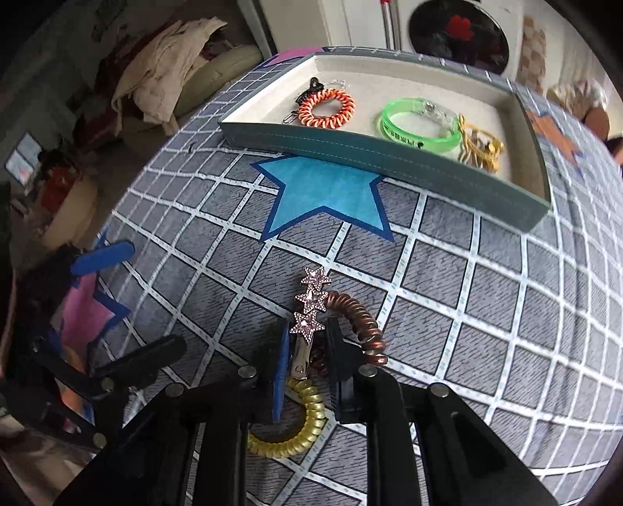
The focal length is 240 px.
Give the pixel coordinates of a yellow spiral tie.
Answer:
(300, 422)

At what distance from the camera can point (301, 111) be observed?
0.653 feet

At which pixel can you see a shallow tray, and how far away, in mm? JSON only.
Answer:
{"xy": [389, 154], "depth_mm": 142}

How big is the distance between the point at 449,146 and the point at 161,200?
11.43 inches

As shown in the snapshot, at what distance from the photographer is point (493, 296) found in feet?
0.369

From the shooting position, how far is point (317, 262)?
149 millimetres

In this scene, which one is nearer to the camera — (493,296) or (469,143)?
(493,296)

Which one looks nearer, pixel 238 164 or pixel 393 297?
pixel 393 297

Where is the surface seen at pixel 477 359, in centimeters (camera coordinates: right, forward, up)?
(9.7, 10.1, -5.3)

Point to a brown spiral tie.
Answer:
[360,319]

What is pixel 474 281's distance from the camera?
0.120 m

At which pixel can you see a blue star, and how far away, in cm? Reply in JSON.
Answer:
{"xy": [325, 195], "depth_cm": 17.0}

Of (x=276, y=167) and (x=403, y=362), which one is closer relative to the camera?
(x=403, y=362)

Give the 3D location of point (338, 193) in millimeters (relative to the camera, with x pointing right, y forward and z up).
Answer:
(25, 168, 53)

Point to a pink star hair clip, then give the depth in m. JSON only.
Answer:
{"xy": [310, 302], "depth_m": 0.133}

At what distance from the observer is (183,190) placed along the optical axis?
0.715ft

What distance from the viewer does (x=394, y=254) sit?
139 mm

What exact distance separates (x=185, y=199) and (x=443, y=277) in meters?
0.228

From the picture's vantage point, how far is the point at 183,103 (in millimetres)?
785

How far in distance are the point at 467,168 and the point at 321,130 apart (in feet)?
0.338

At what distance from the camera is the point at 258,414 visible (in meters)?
0.068

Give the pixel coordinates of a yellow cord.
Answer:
(480,146)

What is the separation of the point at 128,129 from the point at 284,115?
1342 millimetres
